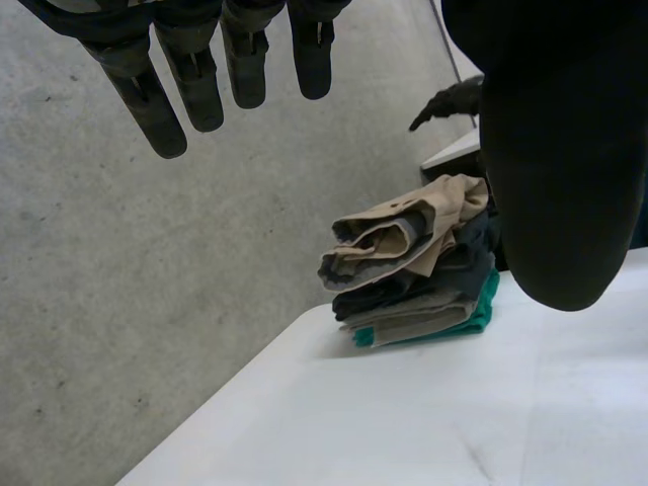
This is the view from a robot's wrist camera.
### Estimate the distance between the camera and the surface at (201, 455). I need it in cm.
55 centimeters

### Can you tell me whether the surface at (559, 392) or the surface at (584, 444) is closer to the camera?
The surface at (584, 444)

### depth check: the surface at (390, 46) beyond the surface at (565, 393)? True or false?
True

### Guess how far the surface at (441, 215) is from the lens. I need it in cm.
49 centimeters

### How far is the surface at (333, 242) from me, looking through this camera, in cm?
112 centimeters

